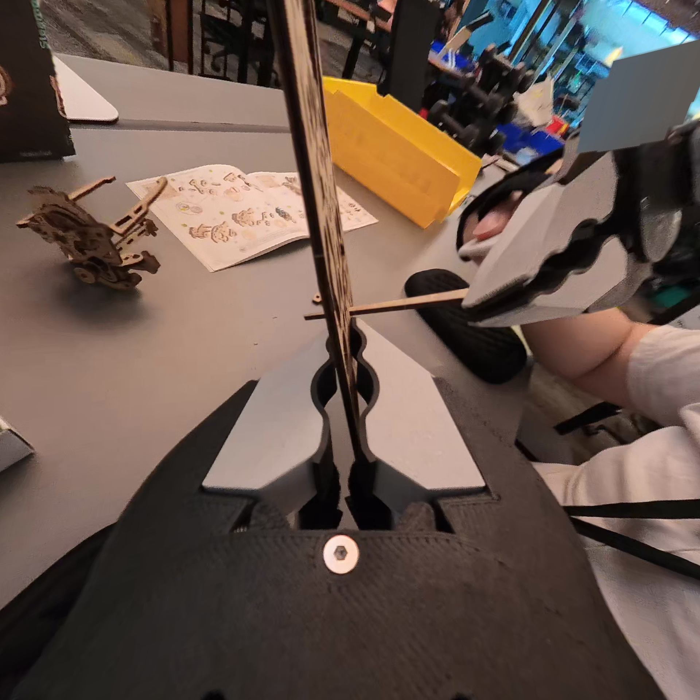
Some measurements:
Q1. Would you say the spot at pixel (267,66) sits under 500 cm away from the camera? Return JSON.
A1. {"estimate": true}

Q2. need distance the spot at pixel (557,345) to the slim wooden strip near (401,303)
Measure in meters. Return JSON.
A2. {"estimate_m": 0.311}

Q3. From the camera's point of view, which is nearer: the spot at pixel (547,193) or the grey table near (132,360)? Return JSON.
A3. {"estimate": "spot at pixel (547,193)"}

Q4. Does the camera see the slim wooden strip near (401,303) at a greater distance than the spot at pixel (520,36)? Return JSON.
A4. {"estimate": false}

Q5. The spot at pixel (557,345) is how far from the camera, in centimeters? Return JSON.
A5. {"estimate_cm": 36.5}

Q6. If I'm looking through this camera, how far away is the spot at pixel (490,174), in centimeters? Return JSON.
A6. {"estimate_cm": 113.1}

